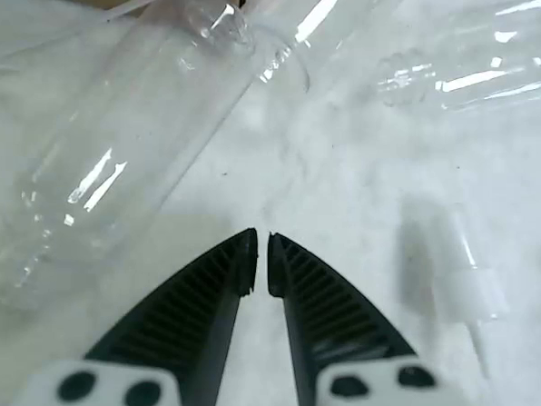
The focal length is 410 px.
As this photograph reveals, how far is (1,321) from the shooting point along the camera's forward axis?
0.157 meters

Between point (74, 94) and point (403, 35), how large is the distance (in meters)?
0.149

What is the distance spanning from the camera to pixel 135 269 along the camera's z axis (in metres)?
0.165

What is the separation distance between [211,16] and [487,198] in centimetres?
14.6

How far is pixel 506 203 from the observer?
18.1cm

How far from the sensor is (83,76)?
17.5cm

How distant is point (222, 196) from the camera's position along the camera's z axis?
173 mm

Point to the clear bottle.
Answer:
(137, 135)

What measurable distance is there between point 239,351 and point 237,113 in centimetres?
9.8

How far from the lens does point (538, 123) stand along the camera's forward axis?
0.621 ft

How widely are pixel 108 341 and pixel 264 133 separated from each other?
0.113 meters

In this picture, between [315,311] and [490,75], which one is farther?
[490,75]

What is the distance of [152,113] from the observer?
0.173 meters

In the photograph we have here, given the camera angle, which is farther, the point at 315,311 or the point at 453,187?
the point at 453,187

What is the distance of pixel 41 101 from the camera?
0.171 m

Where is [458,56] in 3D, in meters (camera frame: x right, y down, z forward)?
(0.088, -0.068, 0.189)

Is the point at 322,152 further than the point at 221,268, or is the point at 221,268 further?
the point at 322,152

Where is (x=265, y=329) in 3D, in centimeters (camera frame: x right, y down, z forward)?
(-0.2, 4.9, 15.9)
